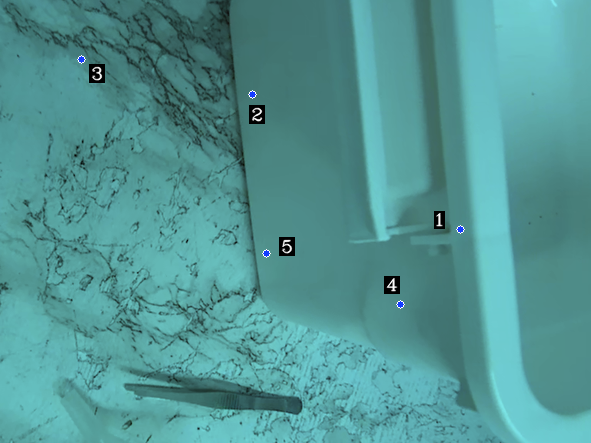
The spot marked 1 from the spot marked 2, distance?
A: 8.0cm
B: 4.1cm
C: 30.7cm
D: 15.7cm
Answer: D
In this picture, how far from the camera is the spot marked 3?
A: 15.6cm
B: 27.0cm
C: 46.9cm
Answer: B
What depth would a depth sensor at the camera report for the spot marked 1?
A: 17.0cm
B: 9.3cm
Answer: A
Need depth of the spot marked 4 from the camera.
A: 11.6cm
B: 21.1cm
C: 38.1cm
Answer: B
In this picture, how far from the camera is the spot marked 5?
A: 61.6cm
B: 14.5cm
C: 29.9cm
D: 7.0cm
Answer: C
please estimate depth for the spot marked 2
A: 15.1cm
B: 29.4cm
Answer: B
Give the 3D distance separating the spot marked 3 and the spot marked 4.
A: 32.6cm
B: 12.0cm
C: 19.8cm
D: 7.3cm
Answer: C
